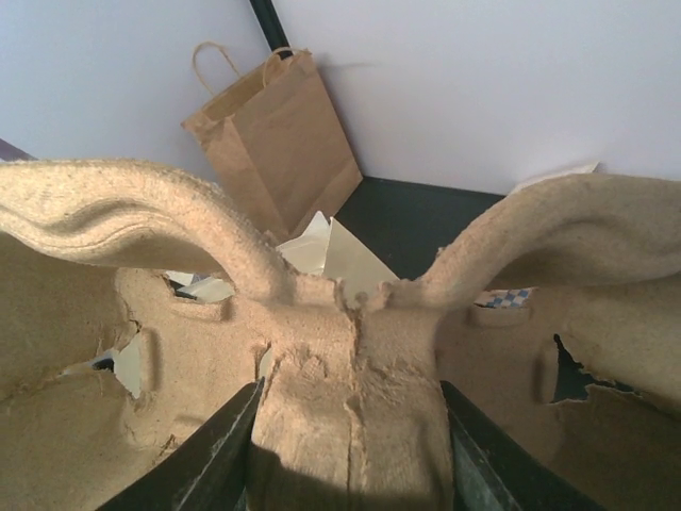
camera distance: point (32, 183) less than point (103, 48)?
A. No
B. Yes
B
How far away from the viewer does point (78, 303) sit?
A. 239mm
B. 116mm
B
How much distance lies between point (32, 183) and point (360, 301), point to point?
A. 32mm
B. 63mm
B
Distance between point (619, 88) and point (453, 104) please
A. 245mm
B. 133mm
A
Is point (453, 104) located more distant from the camera compared to point (360, 301)?
A. Yes
B. No
A
Which one is farther, camera-wise: point (619, 88) or point (602, 230)?
A. point (619, 88)
B. point (602, 230)
A
Calculate the distance from point (103, 48) to point (78, 303).
A. 223mm
B. 704mm
C. 480mm
D. 327mm
B
